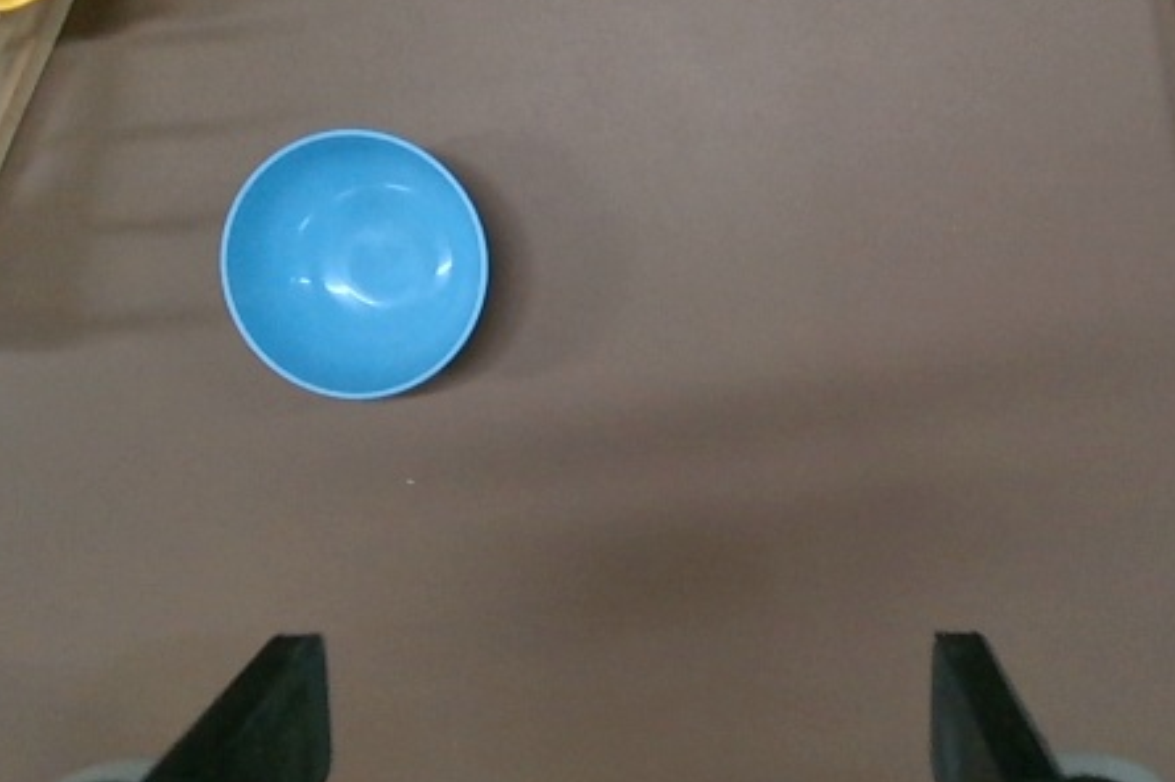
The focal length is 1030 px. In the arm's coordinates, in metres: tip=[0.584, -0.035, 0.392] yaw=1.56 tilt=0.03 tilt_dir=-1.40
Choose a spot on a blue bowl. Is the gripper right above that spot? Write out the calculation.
Blue bowl: at (352, 244)
Spot straight below the gripper: (702, 313)
Offset right in the picture ≈ -0.186 m
Offset up in the picture ≈ 0.042 m
Picture right, in the arm's axes = (cos(yaw), sin(yaw)) = (cos(1.56), sin(1.56)) = (0.011, 1.000)
Picture up, in the arm's axes = (-sin(yaw), cos(yaw)) = (-1.000, 0.011)
Move = offset right × picture right + offset up × picture up = -0.186 × (0.011, 1.000) + 0.042 × (-1.000, 0.011) = (-0.044, -0.186) m
Target = tip + move = (0.584, -0.035) + (-0.044, -0.186) = (0.540, -0.221) m
Length of the move = √((-0.044)² + (-0.186)²) = 0.191 m
Lined up (within 0.02 m)? 0.191 ≥ 0.02, so no
